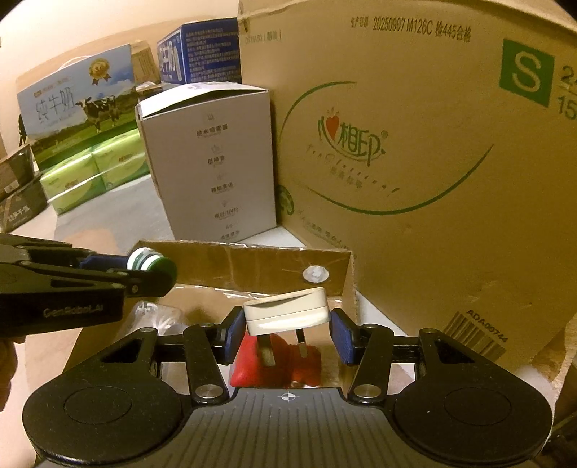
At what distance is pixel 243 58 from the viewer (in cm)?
25.9

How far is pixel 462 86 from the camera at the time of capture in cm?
10.1

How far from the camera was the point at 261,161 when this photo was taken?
0.936 ft

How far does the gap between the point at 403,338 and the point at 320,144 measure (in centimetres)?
18.5

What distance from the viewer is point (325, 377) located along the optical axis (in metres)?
0.202

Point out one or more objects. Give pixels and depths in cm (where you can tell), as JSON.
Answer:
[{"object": "white plug", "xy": [287, 311], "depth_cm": 12.7}, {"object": "large brown carton", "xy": [433, 180], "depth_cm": 14.7}, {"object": "red toy", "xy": [278, 364]}, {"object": "open cardboard tray", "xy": [252, 268], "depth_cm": 25.0}]

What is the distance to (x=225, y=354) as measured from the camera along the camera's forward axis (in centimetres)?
9.1

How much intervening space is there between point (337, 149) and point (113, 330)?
0.253 metres

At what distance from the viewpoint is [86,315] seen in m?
0.095

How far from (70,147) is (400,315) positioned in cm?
65.2

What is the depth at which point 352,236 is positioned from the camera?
0.793 feet

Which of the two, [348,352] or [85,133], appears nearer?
[348,352]

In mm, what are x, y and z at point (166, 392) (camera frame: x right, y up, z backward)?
(-29, -34, -53)

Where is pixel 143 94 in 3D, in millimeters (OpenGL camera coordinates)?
(-315, 336, -454)

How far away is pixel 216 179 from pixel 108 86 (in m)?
0.403

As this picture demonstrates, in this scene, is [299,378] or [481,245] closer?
[481,245]

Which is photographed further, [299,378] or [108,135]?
[108,135]

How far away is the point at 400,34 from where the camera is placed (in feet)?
0.362
